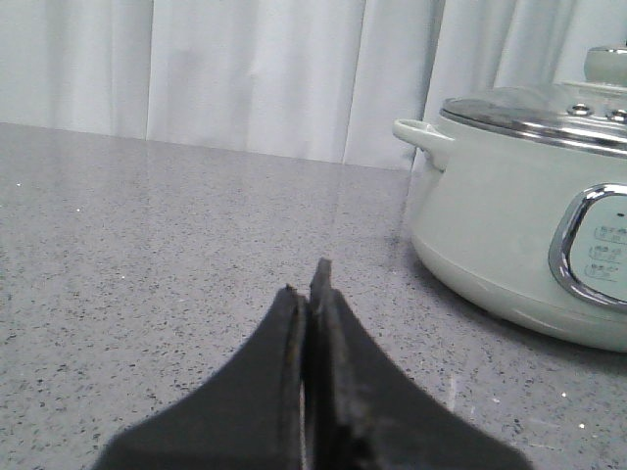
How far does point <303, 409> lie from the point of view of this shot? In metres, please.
0.098 metres.
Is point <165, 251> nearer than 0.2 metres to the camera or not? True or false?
False.
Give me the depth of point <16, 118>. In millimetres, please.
764 millimetres.
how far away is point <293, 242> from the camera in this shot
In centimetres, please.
44.0 centimetres.
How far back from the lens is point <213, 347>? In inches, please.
10.9 inches.
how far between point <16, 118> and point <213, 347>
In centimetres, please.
67.6 centimetres.
